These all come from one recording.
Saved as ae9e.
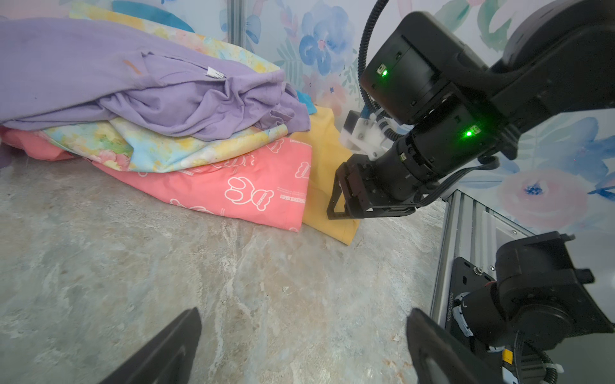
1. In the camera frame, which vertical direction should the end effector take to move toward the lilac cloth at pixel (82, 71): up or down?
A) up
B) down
A
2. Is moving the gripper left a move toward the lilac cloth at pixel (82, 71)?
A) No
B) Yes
B
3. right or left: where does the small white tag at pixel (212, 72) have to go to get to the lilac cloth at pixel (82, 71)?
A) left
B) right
A
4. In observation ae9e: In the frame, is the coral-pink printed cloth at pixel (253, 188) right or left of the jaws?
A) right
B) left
B
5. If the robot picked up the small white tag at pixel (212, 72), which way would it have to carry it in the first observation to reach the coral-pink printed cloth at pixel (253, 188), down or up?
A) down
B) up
A
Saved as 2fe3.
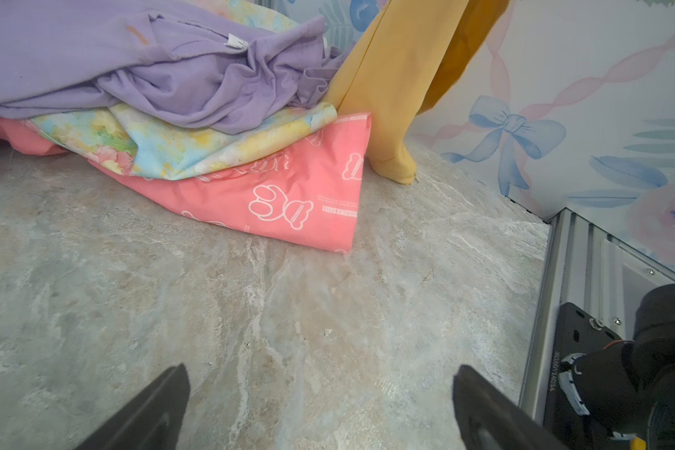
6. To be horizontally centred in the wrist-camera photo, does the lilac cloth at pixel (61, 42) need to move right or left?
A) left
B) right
B
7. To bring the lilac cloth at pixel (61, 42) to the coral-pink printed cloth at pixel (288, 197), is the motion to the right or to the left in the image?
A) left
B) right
B
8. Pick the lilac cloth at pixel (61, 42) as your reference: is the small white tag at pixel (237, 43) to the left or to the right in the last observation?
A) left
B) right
B
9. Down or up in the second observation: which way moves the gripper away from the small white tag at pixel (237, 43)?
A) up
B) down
B
